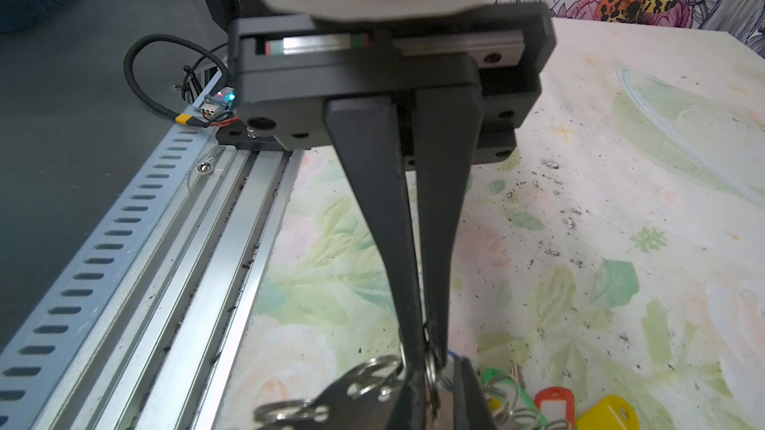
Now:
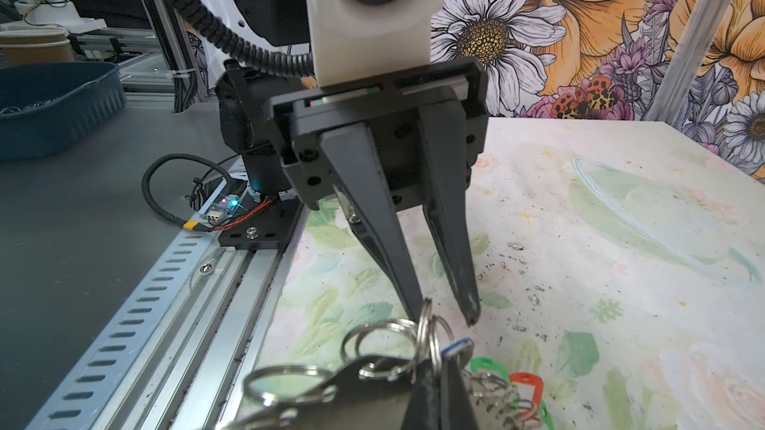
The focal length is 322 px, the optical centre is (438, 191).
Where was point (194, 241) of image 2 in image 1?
[189, 137]
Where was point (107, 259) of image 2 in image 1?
[94, 151]
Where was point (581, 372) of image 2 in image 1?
[618, 301]
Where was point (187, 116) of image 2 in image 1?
out of view
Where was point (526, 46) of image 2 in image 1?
out of view
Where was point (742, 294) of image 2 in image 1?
out of view
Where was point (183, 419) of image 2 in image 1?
[191, 322]
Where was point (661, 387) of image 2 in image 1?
[705, 322]
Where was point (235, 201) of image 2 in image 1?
[232, 95]
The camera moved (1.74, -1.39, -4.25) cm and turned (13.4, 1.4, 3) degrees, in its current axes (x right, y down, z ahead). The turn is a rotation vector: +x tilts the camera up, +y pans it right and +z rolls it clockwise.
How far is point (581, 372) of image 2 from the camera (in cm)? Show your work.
Match in image 1: (618, 301)
Lens distortion: small, but non-square pixels can throw off triangulation
Depth by eye ≈ 26.0 cm
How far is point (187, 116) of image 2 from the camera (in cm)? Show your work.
Match in image 1: out of view, so can't triangulate
Depth by eye ≈ 57.6 cm
